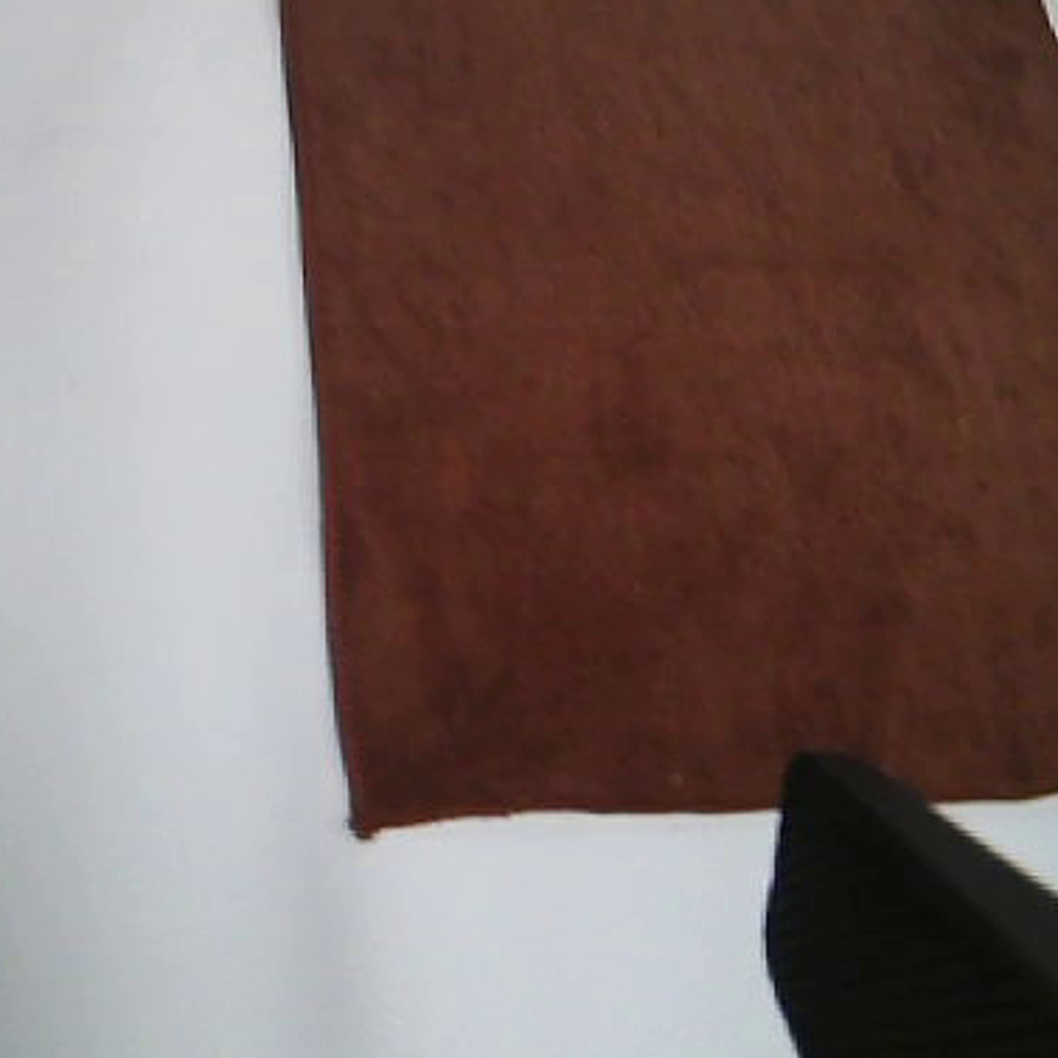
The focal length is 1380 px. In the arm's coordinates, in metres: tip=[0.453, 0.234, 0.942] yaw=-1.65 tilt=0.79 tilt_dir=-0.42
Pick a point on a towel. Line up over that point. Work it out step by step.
Towel: pixel (731, 355)
Going straight down, the gripper lands at: (27, 956)
Gap right in the picture ≈ 0.206 m
Gap up in the picture ≈ 0.188 m
Picture right, in the arm's axes = (cos(yaw), sin(yaw)) = (cos(-1.65), sin(-1.65)) = (-0.079, -0.997)
Picture up, in the arm's axes = (-sin(yaw), cos(yaw)) = (0.997, -0.079)
Move = gap right · picture right + gap up · picture up = 0.206 · (-0.079, -0.997) + 0.188 · (0.997, -0.079) = (0.171, -0.220) m
Goal = tip + move = (0.453, 0.234) + (0.171, -0.220) = (0.624, 0.014) m
Length of the move = √(0.171² + (-0.220)²) = 0.279 m
Lined up to begin with (within 0.02 m)? 0.279 ≥ 0.02, so no
